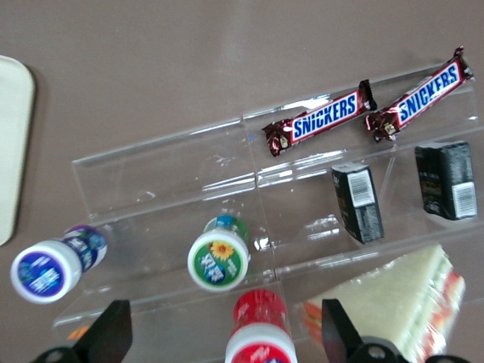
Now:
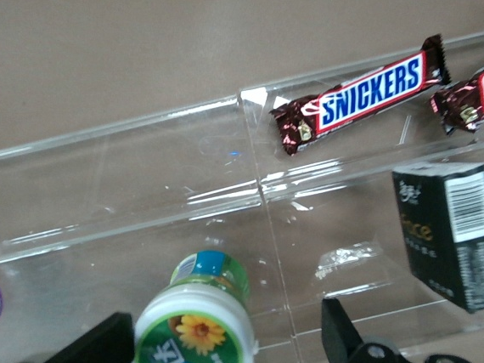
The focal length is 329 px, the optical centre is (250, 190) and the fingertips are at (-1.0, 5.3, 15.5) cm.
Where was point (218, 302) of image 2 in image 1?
[230, 236]
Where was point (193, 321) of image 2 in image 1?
[218, 244]
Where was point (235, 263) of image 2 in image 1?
[239, 221]
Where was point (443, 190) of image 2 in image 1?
[347, 179]
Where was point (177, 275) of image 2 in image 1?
[206, 228]
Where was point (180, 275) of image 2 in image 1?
[209, 228]
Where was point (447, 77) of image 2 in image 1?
[374, 105]
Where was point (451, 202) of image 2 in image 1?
[350, 186]
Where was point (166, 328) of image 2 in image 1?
[206, 248]
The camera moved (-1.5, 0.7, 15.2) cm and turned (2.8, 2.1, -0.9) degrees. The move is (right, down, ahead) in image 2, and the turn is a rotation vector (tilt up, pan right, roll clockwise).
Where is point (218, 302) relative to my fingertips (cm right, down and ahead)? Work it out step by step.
Match in image 1: (230, 236)
Lens distortion: small
Corrected for the turn = (230, 236) rotated by (-2.8, -2.1, 0.9) degrees = (217, 252)
Disparity in y = 252 − 302 = -50 px
Pixels from centre = 252 − 190 = 62 px
Depth = (focal length × move down − pixels from centre × move ahead) / disparity = (329 × 0.7 − 62 × 15.2) / (-50) = (230.3 − 942.4) / (-50) = -712.1 / (-50) = 14.2 cm
Right of the camera = (x − centre x) × depth / focal length = (218 − 250) × 14.2 / 329 = -1.4 cm
Down from the camera = (y − centre y) × depth / focal length = (302 − 190) × 14.2 / 329 = 4.8 cm
From the fingertips = (right, down, depth) − fingertips = (-1.4, 4.8, 14.2) − (-1.0, 5.3, 15.5) = (-0.4, -0.5, -1.3) cm
Is that point where the fingertips would close? yes
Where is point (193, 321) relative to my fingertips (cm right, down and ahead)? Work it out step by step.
Match in image 1: (218, 244)
Lens distortion: small
Corrected for the turn = (218, 244) rotated by (-2.8, -2.1, 0.9) degrees = (204, 260)
Disparity in y = 260 − 321 = -61 px
Pixels from centre = 260 − 190 = 70 px
Depth = (focal length × move down − pixels from centre × move ahead) / disparity = (329 × 0.7 − 70 × 15.2) / (-61) = (230.3 − 1064) / (-61) = -833.7 / (-61) = 13.7 cm
Right of the camera = (x − centre x) × depth / focal length = (193 − 250) × 13.7 / 329 = -2.4 cm
Down from the camera = (y − centre y) × depth / focal length = (321 − 190) × 13.7 / 329 = 5.5 cm
From the fingertips = (right, down, depth) − fingertips = (-2.4, 5.5, 13.7) − (-1.0, 5.3, 15.5) = (-1.4, 0.2, -1.8) cm
Is that point where the fingertips would close? yes
